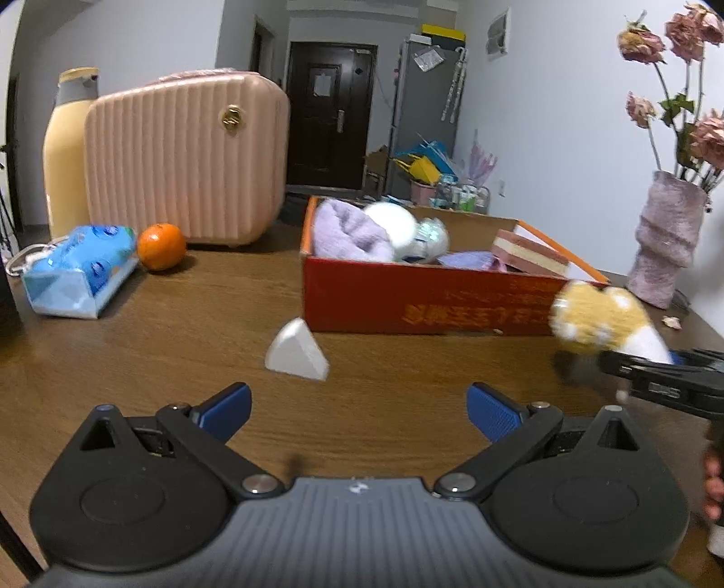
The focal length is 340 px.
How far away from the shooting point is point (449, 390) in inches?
9.69

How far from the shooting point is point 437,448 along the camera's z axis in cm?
19.7

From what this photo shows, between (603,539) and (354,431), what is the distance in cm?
18.1

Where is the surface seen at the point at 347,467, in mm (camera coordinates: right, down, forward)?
(-7, 96, 180)

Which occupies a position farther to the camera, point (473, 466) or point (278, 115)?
point (278, 115)

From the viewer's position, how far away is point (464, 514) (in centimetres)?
5.0

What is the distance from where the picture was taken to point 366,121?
4170 mm

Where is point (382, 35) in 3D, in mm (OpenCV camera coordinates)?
(300, -3573, 3488)

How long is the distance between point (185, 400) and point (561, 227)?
1349 millimetres

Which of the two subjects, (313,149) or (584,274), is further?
(313,149)

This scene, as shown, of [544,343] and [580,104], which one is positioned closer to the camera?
[544,343]

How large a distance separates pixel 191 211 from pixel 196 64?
2522 mm

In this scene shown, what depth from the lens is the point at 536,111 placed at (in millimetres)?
1279

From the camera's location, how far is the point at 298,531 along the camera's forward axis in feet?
0.151

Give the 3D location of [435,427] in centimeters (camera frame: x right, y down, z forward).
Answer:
(5.1, 8.4, 21.3)

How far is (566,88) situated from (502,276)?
4.385ft

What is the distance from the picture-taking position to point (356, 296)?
27.7 centimetres

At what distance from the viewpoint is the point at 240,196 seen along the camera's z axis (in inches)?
15.48

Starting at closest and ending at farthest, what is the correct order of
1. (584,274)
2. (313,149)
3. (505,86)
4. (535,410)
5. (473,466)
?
(473,466) → (535,410) → (584,274) → (505,86) → (313,149)

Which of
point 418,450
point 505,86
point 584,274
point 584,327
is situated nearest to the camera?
point 418,450

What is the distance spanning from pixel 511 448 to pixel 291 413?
0.166 meters

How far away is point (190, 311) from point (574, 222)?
1252 mm

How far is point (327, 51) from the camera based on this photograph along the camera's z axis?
143.46 inches
